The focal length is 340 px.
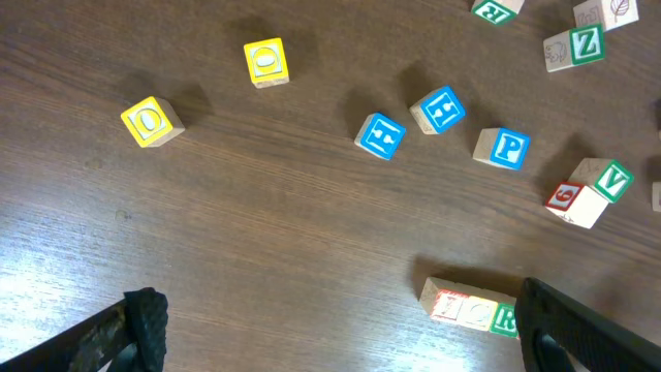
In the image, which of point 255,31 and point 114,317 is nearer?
point 114,317

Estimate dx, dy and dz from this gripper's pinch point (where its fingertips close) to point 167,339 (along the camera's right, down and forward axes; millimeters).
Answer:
(-43, 7, -6)

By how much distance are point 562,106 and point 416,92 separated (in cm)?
14.7

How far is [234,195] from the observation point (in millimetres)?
306

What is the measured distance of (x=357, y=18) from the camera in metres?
0.29

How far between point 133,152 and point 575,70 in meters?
0.42

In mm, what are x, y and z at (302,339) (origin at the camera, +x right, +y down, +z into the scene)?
(-29, 151, 331)

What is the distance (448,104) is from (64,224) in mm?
353

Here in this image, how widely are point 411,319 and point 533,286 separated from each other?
27.7 cm

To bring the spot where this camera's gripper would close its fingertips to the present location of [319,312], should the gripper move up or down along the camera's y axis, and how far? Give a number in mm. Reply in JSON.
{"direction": "down", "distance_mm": 90}

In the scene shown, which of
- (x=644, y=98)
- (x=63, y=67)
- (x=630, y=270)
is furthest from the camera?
(x=630, y=270)

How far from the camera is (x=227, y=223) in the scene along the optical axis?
0.31m

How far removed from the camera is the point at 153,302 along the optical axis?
0.09 m

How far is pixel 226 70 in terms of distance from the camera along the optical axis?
0.29m

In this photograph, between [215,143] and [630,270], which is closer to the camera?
[215,143]

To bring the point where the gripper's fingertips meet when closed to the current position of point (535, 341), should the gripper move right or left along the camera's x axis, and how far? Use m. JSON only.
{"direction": "right", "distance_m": 0.051}

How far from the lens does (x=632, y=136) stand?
33.3 centimetres

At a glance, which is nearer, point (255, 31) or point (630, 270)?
point (255, 31)

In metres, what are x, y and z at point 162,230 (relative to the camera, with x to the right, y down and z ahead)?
(-0.154, 0.040, 0.305)

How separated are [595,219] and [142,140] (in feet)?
1.32

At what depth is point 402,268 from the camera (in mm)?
330

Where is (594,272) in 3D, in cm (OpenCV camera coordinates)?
(27.7, 9.0, 34.9)

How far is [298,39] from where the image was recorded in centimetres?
29.4

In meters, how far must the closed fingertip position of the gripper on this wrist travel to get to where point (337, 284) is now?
0.24

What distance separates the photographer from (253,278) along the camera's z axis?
31.8cm

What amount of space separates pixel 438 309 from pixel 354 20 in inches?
10.71

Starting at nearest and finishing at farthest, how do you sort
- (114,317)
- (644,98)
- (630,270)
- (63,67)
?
(114,317) → (63,67) → (644,98) → (630,270)
